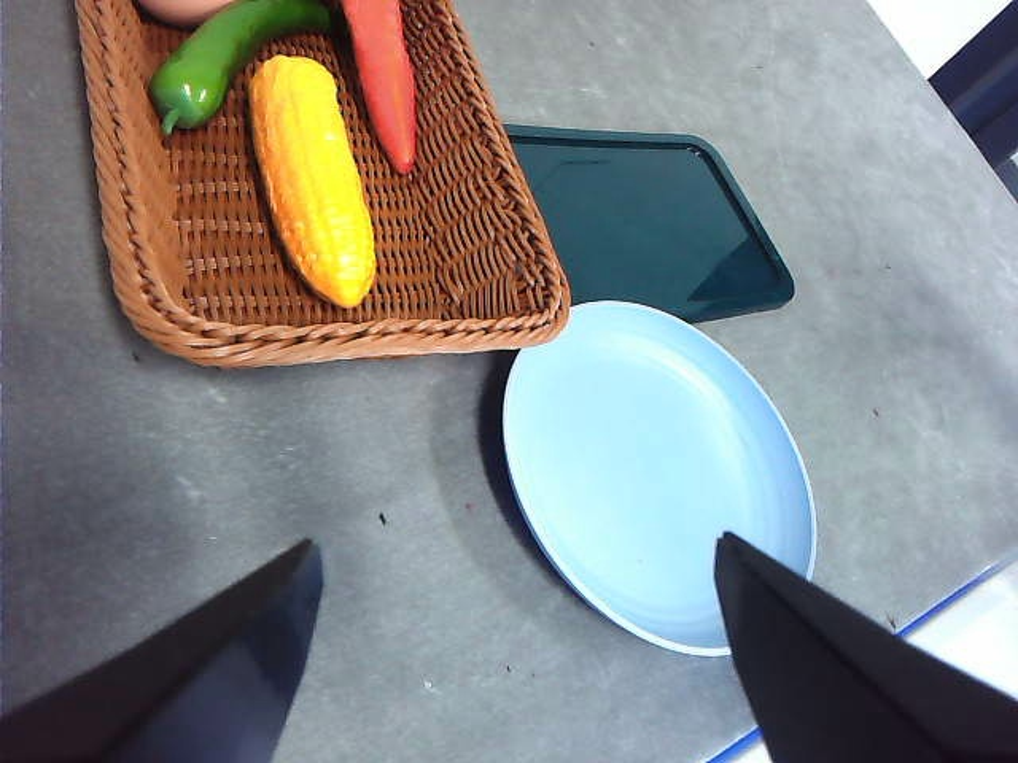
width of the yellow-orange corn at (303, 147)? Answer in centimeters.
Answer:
Approx. 4.2 centimeters
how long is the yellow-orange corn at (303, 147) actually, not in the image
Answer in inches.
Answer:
Approx. 5.1 inches
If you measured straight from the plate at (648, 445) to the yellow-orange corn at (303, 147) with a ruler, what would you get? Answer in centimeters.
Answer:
Approx. 24.3 centimeters
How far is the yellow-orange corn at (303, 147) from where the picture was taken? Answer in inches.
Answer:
Approx. 13.2 inches
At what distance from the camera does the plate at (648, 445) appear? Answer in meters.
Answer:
Approx. 0.419 meters
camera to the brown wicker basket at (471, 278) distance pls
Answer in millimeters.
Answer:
Approx. 385 millimeters
